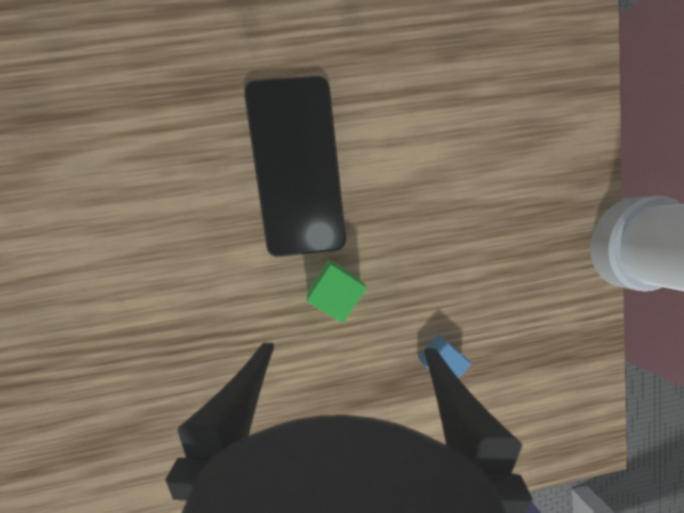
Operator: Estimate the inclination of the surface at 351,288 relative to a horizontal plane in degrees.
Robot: 0 degrees
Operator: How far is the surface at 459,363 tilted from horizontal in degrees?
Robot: 0 degrees
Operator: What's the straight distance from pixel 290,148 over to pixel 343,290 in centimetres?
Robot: 12.4 cm
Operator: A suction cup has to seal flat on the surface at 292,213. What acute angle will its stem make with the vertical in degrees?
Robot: 0 degrees
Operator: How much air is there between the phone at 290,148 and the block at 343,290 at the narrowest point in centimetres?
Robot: 0.7 cm
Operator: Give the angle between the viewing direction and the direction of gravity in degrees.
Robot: 9 degrees
